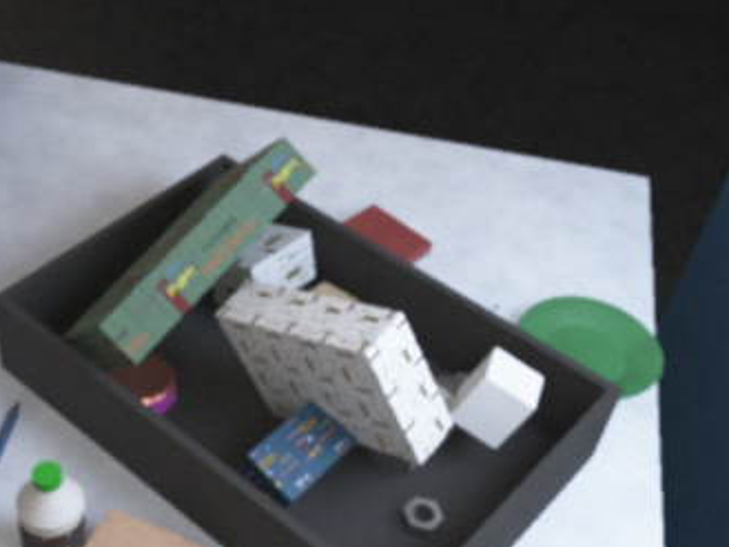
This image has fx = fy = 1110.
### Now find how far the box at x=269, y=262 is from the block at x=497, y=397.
approximately 33cm

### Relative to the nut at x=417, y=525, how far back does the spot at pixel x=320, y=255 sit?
approximately 25cm

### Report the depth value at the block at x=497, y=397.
approximately 123cm

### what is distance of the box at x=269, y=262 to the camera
approximately 137cm

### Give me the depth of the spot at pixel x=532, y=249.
approximately 162cm

